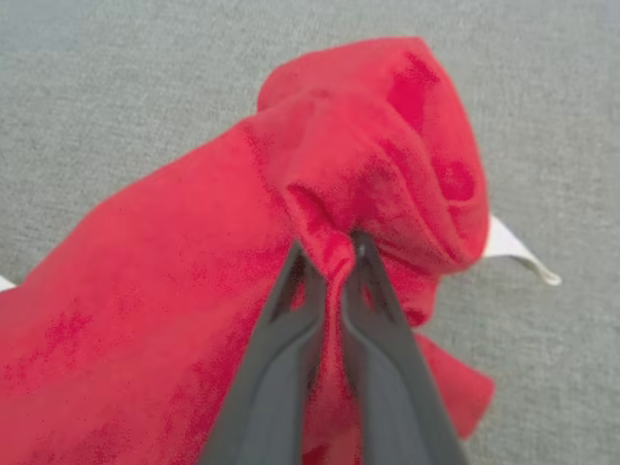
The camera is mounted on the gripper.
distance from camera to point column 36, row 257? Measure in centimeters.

18.2 cm

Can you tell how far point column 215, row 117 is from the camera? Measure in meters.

0.203 m

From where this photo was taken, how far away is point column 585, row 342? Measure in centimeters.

14.8 cm

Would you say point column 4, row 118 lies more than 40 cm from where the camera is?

no

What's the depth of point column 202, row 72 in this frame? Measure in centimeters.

21.6 cm

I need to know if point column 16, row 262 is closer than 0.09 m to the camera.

no

